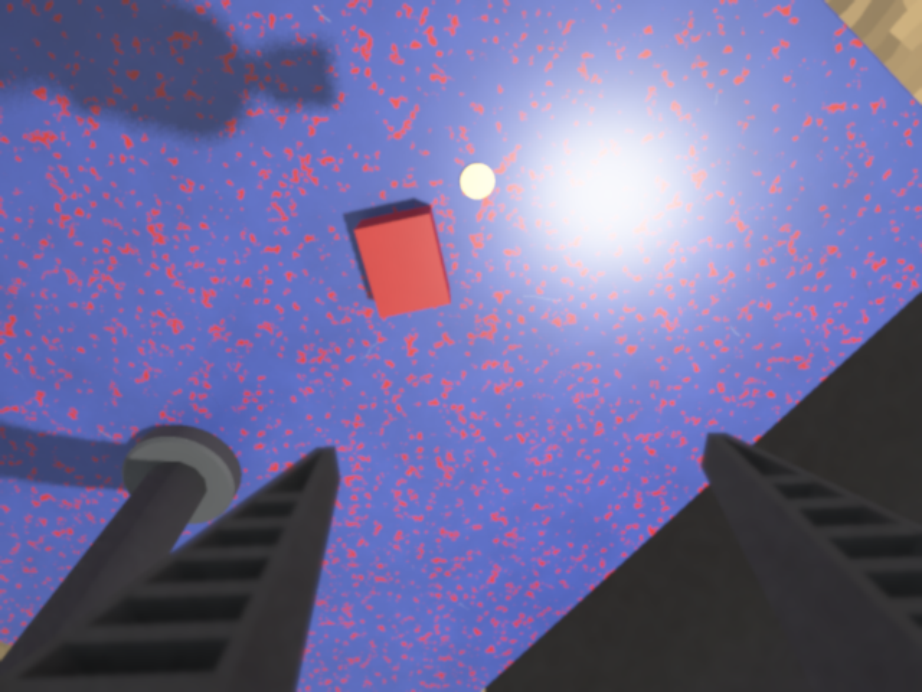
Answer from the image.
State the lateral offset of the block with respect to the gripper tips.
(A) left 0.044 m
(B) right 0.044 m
(A) left 0.044 m

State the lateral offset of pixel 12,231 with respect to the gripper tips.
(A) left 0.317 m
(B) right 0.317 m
(A) left 0.317 m

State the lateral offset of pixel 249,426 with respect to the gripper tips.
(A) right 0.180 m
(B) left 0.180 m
(B) left 0.180 m

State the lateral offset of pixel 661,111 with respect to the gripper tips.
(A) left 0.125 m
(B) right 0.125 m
(B) right 0.125 m

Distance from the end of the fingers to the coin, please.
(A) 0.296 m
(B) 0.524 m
(A) 0.296 m

